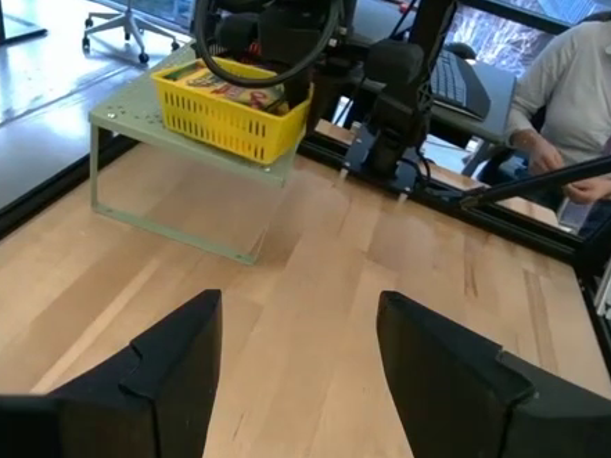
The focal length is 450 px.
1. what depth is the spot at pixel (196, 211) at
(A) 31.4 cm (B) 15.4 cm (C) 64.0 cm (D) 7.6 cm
C
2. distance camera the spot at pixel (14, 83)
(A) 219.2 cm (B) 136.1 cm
A
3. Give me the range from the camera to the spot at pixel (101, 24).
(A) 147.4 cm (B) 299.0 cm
B
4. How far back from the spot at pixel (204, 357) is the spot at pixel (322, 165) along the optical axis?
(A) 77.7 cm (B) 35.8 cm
A
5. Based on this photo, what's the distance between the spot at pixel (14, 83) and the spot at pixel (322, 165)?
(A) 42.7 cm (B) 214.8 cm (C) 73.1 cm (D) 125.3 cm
B
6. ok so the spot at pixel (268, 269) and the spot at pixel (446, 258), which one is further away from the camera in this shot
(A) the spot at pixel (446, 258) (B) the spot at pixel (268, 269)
A
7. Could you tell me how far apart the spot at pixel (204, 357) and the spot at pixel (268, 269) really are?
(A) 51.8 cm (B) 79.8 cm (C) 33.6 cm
A
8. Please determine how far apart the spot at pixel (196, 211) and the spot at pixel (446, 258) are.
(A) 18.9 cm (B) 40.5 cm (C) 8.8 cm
B
